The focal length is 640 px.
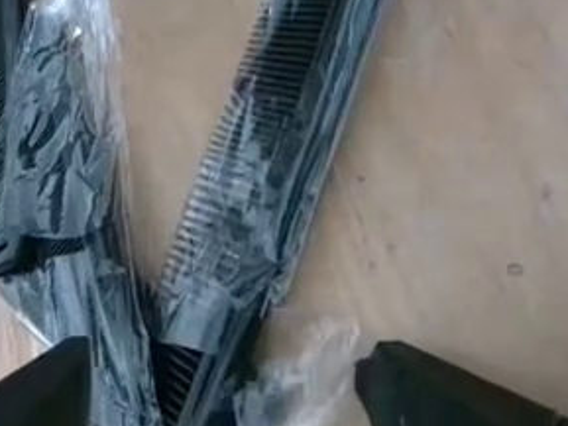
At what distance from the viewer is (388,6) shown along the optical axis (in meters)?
0.121

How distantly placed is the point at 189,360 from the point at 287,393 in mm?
20

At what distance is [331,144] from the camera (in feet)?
0.385

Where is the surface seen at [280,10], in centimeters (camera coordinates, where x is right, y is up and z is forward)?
(-0.1, 3.9, 12.7)

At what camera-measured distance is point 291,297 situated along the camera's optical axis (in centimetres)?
12.0

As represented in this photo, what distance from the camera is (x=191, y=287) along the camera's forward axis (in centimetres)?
12.6

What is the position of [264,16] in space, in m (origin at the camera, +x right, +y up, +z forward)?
(-0.005, 0.039, 0.133)

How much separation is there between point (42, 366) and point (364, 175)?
6.4 centimetres

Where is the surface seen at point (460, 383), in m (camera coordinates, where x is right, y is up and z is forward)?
(0.023, -0.023, 0.089)

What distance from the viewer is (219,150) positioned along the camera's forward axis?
13.0cm

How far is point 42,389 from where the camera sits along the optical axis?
77 mm

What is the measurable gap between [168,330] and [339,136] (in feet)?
0.164

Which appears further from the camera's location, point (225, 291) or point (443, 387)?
point (225, 291)

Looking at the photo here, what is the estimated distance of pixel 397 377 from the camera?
96 mm

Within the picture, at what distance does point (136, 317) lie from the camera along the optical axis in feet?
0.426

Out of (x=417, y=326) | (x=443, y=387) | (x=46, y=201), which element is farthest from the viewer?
(x=46, y=201)

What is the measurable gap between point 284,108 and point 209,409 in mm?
58

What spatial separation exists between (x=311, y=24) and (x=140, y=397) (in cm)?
7.8

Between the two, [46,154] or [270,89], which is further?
[46,154]

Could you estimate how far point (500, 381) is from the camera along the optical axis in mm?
105

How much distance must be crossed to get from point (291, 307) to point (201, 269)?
2.0 centimetres

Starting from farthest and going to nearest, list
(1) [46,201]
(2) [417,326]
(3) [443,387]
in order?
1. (1) [46,201]
2. (2) [417,326]
3. (3) [443,387]

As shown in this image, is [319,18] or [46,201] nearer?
[319,18]
